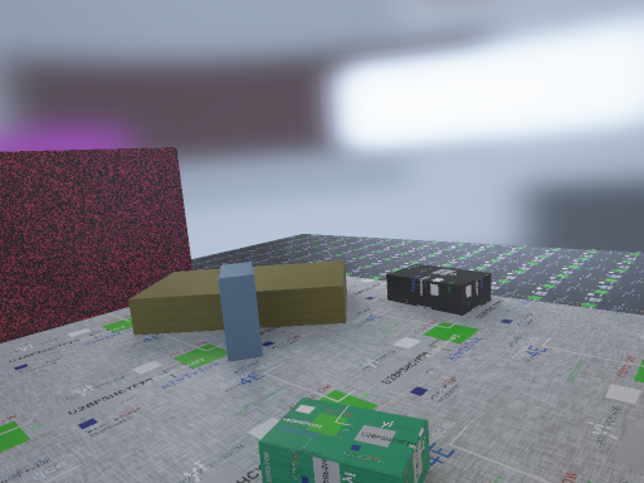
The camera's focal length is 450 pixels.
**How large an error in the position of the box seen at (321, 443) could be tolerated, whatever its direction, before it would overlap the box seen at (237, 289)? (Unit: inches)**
About 6.0 inches.

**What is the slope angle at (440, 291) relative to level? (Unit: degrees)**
About 90°.

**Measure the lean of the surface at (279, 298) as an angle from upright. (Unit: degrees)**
About 0°.

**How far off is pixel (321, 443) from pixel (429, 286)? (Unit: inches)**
About 13.0 inches.

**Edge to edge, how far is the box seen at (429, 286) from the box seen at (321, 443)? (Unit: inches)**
About 10.7 inches.

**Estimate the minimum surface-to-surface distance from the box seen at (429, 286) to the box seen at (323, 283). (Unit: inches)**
About 2.2 inches.

